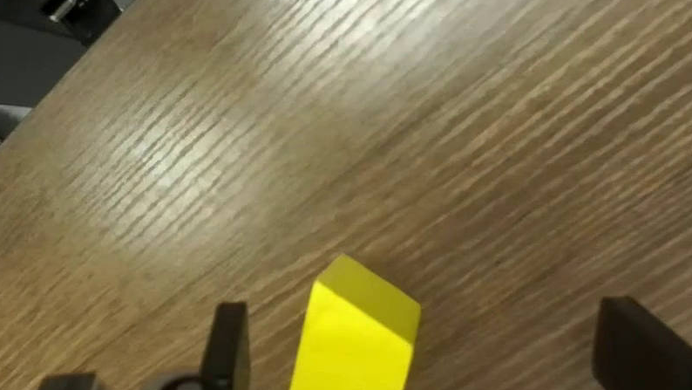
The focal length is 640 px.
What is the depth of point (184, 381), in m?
0.115
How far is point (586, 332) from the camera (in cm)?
18.7
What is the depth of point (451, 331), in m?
0.196
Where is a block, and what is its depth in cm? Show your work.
Location: (354, 364)
Endpoints: (298, 345), (408, 375)
Apparent span = sqrt((408 - 298)^2 + (375 - 345)^2) = 114 px
Actual span ≈ 2.9 cm
Distance = focal length * actual span / apparent span = 640 * 2.9 / 114 = 16.3 cm
